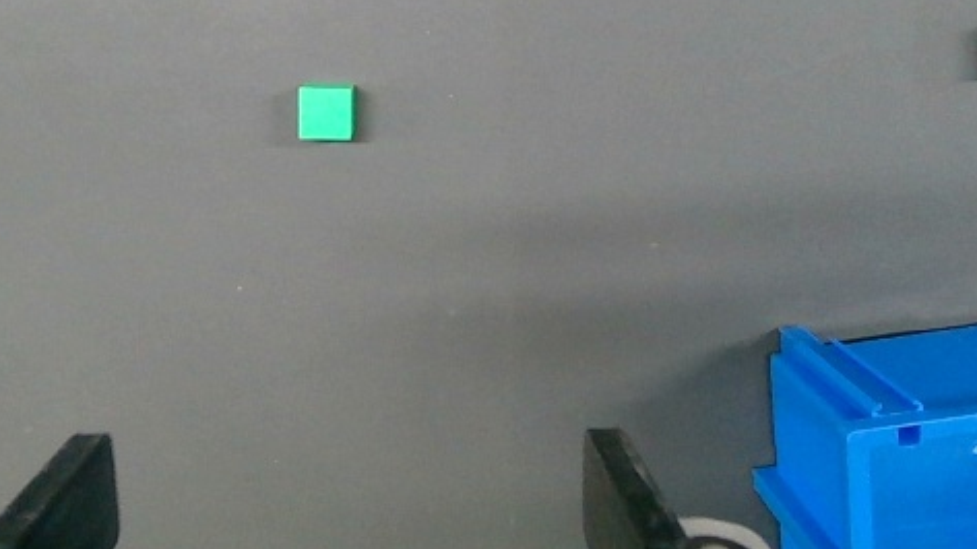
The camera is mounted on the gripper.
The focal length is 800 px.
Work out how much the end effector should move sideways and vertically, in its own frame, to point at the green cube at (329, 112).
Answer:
It's 41 millimeters left and 76 millimeters up.
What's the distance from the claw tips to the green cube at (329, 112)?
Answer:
Distance is 401 millimeters.
